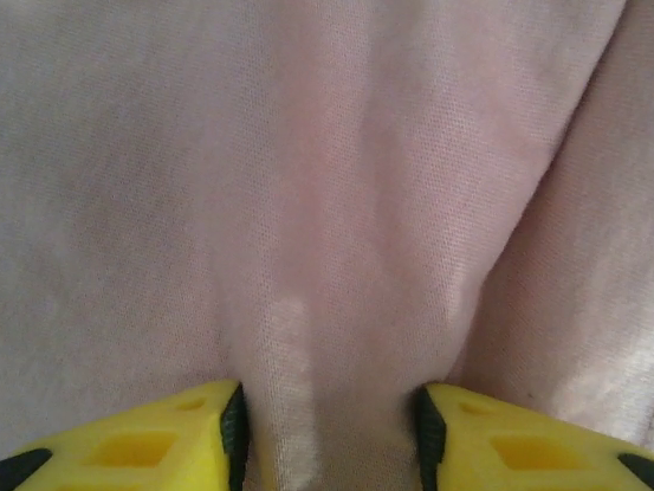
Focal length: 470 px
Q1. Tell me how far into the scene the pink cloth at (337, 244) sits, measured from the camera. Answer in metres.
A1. 0.089 metres

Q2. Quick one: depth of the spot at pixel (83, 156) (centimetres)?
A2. 9.6 centimetres

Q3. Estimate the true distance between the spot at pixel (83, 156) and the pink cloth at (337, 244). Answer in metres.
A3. 0.056 metres

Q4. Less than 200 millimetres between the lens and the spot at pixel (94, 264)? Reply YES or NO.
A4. YES

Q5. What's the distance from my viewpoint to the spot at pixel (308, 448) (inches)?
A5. 3.5 inches

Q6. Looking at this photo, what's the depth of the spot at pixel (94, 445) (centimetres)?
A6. 6.7 centimetres

